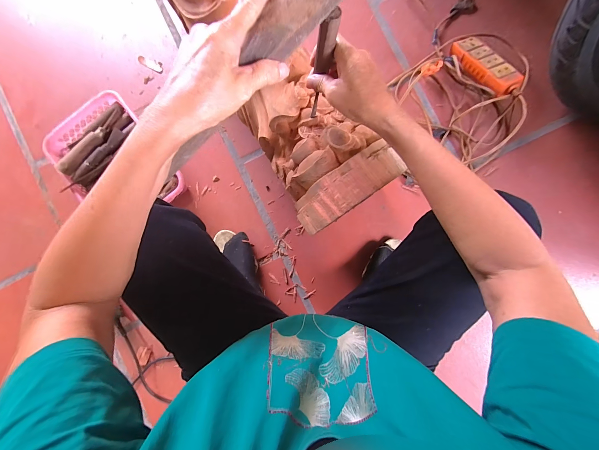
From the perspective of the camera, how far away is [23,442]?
6.47 inches

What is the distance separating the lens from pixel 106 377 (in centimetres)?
21.9

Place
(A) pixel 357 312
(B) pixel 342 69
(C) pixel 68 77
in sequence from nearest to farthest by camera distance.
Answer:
(B) pixel 342 69 < (A) pixel 357 312 < (C) pixel 68 77

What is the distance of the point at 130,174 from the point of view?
231mm

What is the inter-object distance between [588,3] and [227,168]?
78.8cm

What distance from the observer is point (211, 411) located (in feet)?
0.722

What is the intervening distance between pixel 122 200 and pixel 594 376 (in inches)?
15.22

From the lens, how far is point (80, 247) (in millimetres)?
239

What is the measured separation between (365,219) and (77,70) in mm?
912

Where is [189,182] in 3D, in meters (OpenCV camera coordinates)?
(-0.299, -0.117, 0.715)

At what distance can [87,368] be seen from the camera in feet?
0.686

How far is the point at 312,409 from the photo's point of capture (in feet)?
0.863

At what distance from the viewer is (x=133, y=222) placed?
26.1cm

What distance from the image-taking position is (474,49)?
0.627 meters

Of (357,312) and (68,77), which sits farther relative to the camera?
(68,77)

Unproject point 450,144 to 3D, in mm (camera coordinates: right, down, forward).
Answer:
(390, -208, 681)

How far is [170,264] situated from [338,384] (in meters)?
0.251

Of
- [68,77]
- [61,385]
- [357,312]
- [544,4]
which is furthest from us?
[68,77]

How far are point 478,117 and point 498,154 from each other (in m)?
0.109

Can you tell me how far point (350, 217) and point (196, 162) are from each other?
444 millimetres

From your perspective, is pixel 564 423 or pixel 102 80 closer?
pixel 564 423

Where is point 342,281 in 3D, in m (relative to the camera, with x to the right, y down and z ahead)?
(0.112, 0.148, 0.688)

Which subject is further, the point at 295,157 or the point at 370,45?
the point at 370,45
